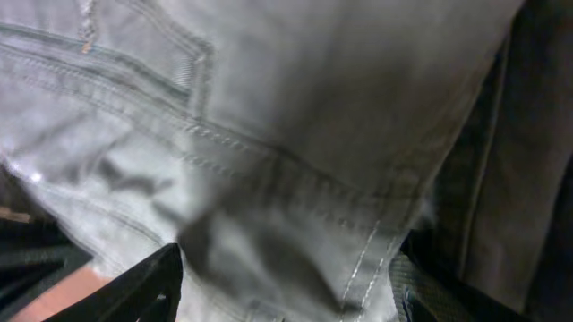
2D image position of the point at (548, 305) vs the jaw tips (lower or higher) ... lower
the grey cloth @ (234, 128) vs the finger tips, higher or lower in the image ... higher
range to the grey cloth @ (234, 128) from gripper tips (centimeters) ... 4.9
